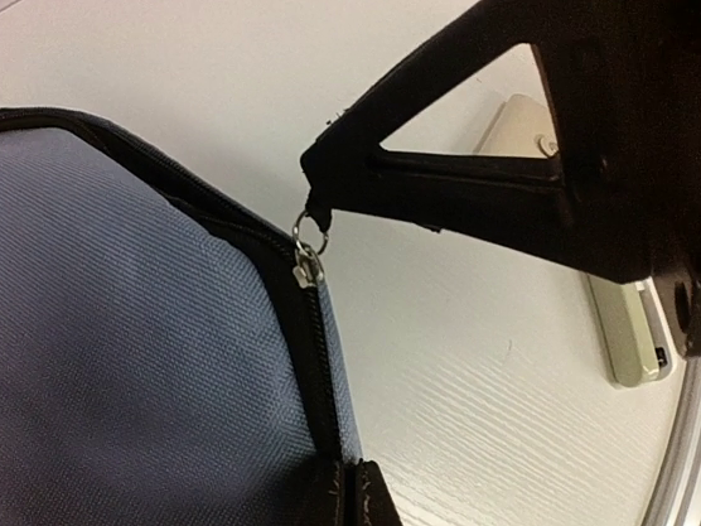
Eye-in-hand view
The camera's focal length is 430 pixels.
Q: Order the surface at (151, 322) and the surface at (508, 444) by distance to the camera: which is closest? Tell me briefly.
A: The surface at (151, 322) is nearer the lens.
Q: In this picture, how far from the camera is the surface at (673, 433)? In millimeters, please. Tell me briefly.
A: Maybe 225mm.
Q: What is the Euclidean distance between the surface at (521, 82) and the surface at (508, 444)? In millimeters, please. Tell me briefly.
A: Roughly 315mm in a straight line.
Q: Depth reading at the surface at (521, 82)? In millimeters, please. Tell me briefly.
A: Close to 357mm.
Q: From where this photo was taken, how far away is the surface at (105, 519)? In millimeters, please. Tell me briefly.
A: 82mm, roughly.
